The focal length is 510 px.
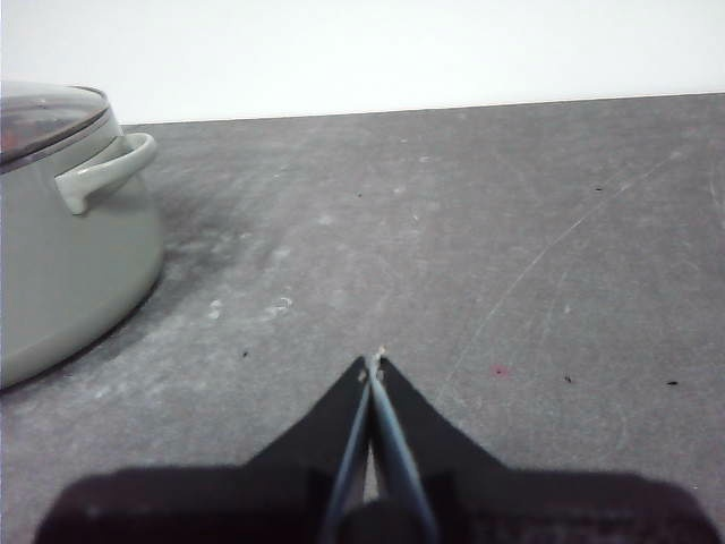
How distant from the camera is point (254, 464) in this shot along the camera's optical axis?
80 mm

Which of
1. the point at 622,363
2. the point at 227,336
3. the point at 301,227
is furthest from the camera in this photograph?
the point at 301,227

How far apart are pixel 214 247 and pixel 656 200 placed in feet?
1.27

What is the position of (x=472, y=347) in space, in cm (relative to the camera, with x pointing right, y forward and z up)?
(6.2, 31.2, -4.7)

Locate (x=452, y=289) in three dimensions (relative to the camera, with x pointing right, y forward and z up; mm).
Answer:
(58, 364, -14)

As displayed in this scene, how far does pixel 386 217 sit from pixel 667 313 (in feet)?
0.79

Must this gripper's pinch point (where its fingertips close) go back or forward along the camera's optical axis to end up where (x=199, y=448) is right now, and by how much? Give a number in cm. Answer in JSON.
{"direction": "forward", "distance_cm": 13.7}

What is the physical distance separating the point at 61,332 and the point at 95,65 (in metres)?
0.66

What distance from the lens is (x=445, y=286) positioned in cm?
36.8

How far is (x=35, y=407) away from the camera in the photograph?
0.31 metres

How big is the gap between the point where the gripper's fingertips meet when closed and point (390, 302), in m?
0.23

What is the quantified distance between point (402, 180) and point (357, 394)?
44.8cm

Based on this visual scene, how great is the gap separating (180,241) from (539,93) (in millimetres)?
521

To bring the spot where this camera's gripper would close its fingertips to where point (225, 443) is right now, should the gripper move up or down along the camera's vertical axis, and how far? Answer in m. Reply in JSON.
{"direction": "down", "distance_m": 0.066}

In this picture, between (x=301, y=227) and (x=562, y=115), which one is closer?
(x=301, y=227)

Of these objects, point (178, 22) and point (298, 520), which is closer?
point (298, 520)

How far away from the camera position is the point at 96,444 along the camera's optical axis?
11.02 inches

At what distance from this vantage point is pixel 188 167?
0.64 m

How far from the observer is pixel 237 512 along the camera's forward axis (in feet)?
0.17

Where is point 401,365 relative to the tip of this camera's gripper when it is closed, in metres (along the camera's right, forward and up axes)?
(0.018, 0.171, -0.031)

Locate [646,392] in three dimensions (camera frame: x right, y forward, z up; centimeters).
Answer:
(14.4, 26.9, -6.4)

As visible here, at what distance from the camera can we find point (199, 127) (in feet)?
2.56

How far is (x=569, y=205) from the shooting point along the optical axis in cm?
44.8

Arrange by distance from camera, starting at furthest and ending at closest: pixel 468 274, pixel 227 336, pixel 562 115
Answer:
1. pixel 562 115
2. pixel 468 274
3. pixel 227 336

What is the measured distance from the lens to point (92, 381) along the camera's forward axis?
0.32m

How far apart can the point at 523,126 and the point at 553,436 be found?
1.542 ft

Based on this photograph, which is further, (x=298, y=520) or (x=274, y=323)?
(x=274, y=323)
